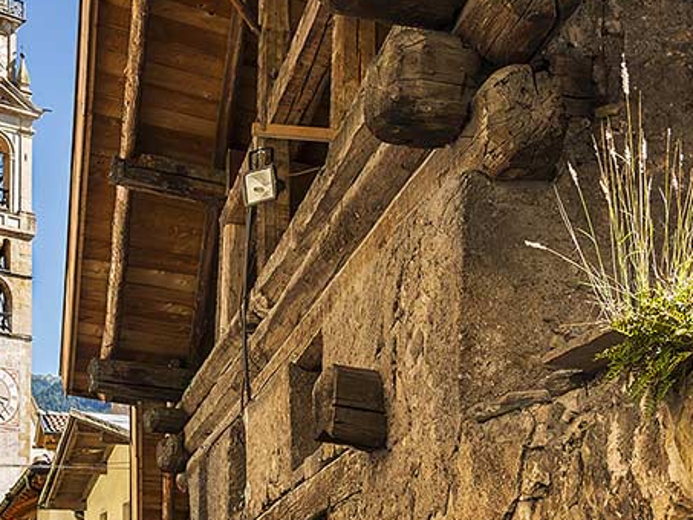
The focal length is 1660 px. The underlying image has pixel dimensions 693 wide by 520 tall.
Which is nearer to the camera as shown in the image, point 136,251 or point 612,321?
point 612,321

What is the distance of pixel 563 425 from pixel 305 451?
3168mm

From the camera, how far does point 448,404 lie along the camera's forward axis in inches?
195

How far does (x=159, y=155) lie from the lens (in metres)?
10.2

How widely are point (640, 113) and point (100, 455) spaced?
599 inches

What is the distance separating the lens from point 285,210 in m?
8.75

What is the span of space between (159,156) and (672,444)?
6.94 metres

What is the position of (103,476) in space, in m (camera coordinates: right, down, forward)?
(-2.98, 2.65, 20.15)

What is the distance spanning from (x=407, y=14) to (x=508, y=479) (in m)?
1.52

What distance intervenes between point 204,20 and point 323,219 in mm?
2925

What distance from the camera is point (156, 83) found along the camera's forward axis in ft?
32.3

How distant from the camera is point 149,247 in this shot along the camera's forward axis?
36.6 ft

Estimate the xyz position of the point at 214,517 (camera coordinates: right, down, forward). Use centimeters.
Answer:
(-79, 154, 984)

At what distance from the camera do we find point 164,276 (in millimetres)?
11299

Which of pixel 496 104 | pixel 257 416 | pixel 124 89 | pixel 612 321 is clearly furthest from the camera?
pixel 124 89

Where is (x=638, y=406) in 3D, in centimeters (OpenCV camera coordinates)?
(66, 33, 380)

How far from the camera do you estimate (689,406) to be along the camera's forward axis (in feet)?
11.5

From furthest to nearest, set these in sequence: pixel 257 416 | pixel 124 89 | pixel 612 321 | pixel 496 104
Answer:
pixel 124 89 > pixel 257 416 > pixel 496 104 > pixel 612 321

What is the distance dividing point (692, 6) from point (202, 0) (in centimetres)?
478

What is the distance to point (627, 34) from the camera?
491 centimetres

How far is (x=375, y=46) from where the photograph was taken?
6.82 meters

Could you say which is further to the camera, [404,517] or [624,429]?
[404,517]

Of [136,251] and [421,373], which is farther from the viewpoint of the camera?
[136,251]
